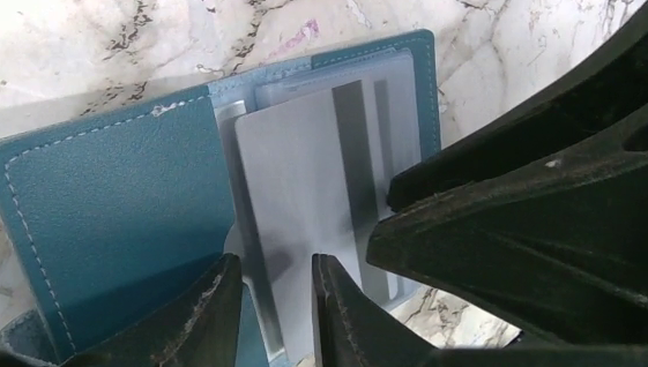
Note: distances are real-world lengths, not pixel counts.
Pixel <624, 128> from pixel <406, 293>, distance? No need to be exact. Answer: 11 centimetres
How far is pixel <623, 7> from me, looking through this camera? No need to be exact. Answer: 31 centimetres
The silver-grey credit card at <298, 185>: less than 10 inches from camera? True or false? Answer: True
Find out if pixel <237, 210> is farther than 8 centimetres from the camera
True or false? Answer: True
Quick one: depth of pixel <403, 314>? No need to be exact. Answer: 22 centimetres
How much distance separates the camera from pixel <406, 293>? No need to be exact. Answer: 21 centimetres
